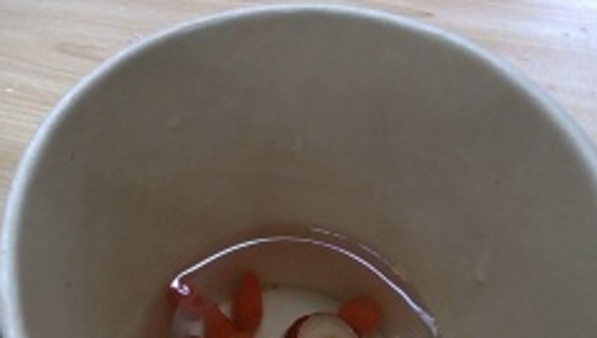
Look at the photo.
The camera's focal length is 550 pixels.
The spot at (384, 265) has a depth from the camera of 13 cm.
Comparing the spot at (562, 3) and the spot at (590, 85), the more distant object is the spot at (562, 3).
Comparing how far the spot at (532, 1) and the spot at (16, 100) are from the camera, the farther is the spot at (532, 1).
The spot at (514, 47) has a depth from the camera of 23 cm.
From where the picture was taken, the spot at (501, 16) is about 24 cm away.
